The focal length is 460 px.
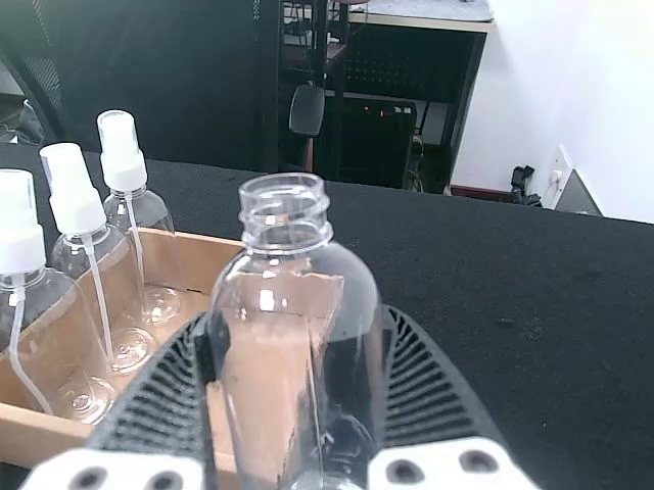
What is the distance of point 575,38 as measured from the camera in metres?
1.36

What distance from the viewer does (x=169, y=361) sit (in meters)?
0.11

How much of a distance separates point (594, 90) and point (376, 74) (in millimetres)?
697

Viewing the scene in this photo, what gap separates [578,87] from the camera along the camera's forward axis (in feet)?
4.31

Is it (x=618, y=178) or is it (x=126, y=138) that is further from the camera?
(x=618, y=178)

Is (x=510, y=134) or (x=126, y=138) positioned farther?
(x=510, y=134)

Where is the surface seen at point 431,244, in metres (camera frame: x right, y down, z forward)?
(0.098, 0.004, 0.407)

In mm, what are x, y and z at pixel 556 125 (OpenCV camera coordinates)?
(733, -357, 1447)

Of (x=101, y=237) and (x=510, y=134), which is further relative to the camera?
(x=510, y=134)

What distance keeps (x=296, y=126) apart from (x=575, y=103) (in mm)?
877

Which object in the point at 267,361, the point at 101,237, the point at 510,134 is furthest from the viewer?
the point at 510,134

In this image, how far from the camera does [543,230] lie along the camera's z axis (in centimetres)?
42.5

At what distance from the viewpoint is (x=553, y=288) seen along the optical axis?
0.36m

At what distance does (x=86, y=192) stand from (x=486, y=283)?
289mm

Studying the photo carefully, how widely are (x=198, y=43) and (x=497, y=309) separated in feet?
1.93

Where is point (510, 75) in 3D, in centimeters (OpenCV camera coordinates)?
(62.0, -53.8, 152.0)

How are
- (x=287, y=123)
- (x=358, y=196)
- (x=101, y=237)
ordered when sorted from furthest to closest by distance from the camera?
(x=287, y=123)
(x=358, y=196)
(x=101, y=237)

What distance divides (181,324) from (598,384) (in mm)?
275

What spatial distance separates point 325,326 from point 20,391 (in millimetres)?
198

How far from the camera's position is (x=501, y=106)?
1576mm

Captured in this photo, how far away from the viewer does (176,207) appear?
1.475ft

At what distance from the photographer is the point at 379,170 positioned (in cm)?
172.7

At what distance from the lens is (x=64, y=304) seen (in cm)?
22.1
